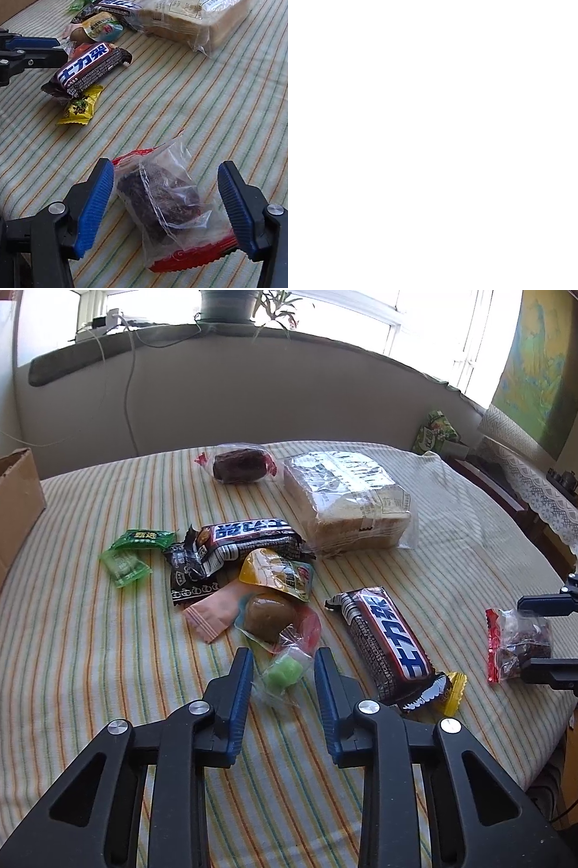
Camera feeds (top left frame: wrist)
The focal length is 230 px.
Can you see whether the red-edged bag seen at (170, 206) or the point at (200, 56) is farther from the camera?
The more distant is the point at (200, 56).
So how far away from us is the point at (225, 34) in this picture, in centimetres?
18.3 centimetres or so.
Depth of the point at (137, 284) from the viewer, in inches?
Depth: 4.5 inches.
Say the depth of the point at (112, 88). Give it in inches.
The camera is 7.2 inches from the point at (112, 88).
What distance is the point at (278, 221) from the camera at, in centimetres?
Somewhere near 6.7 centimetres.
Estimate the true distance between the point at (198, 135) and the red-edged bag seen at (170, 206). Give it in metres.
approx 0.061 metres
